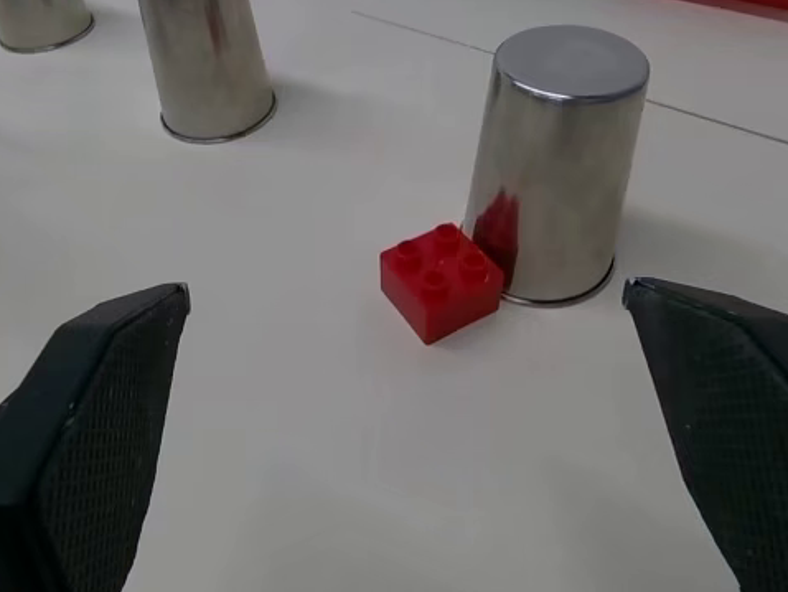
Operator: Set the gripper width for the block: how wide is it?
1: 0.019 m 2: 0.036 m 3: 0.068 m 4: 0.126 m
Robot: 2
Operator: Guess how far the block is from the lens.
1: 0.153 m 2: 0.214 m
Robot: 2
